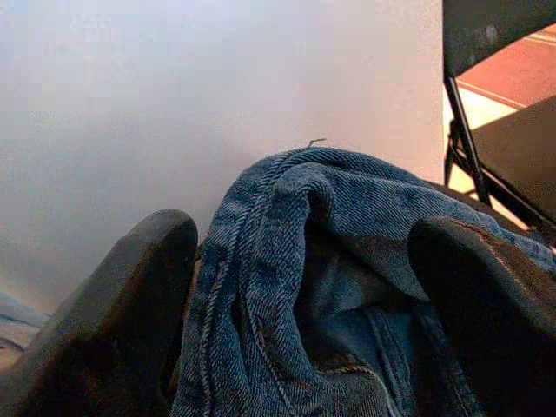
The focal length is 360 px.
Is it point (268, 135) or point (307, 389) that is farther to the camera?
point (268, 135)

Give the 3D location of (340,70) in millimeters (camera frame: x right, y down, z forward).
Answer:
(65, -147, 382)

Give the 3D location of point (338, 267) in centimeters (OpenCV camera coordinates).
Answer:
(2.1, 2.2, 12.7)

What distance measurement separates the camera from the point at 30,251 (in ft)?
1.236

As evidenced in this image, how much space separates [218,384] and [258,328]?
0.017 m

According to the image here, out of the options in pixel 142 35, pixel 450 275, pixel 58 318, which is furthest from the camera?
pixel 142 35

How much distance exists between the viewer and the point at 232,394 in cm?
9.0

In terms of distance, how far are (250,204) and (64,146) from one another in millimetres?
306

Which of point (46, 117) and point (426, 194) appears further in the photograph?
point (46, 117)

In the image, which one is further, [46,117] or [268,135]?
[268,135]

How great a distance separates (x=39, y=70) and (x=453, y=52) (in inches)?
24.20

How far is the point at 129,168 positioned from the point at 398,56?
31.9 cm

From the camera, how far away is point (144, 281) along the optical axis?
68mm

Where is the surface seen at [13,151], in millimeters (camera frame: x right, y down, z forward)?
(-243, -50, 320)

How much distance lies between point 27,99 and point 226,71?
174 millimetres

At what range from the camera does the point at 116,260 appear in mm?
71

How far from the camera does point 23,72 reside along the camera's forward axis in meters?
0.290

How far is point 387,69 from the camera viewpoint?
401 mm

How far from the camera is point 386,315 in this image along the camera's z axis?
0.137 metres

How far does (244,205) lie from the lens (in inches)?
4.07

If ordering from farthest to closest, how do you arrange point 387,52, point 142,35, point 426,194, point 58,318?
point 387,52 > point 142,35 > point 426,194 > point 58,318

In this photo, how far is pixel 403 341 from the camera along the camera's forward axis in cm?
13.1

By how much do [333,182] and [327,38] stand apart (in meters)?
0.298
